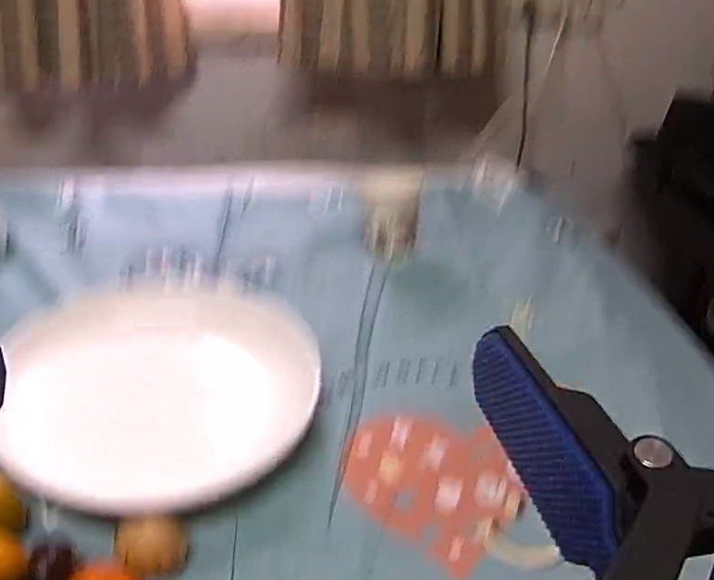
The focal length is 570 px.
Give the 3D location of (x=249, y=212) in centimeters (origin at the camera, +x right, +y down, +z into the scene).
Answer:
(-13.5, -9.7, 69.8)

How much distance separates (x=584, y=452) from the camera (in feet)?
0.27

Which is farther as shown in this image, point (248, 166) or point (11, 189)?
point (248, 166)

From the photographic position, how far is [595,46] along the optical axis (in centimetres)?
120.0

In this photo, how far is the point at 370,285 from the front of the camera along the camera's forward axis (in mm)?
574

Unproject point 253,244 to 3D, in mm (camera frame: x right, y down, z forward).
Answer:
(-117, -51, 638)

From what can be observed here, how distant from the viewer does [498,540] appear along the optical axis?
0.33 metres

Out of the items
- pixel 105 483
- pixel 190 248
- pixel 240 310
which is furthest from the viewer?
pixel 190 248

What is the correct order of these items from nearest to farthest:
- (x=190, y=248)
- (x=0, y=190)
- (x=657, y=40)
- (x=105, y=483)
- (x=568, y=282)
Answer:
(x=105, y=483)
(x=568, y=282)
(x=190, y=248)
(x=0, y=190)
(x=657, y=40)

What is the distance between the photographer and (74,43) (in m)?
0.91

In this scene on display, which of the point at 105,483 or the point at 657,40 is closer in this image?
the point at 105,483

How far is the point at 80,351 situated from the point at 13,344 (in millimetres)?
59

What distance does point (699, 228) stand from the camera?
104.6 centimetres

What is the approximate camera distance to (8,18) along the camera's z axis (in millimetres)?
897

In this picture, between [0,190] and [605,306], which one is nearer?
[605,306]

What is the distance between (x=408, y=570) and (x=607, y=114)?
1281 mm

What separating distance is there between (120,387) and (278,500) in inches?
6.46

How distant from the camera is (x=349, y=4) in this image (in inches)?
38.74

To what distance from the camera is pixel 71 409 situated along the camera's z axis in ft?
1.28

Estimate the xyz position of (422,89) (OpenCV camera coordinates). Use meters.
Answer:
(0.156, -0.440, 1.214)

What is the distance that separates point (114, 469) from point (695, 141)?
1269mm

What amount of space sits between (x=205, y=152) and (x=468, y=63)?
0.61 metres

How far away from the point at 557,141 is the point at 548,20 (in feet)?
0.96
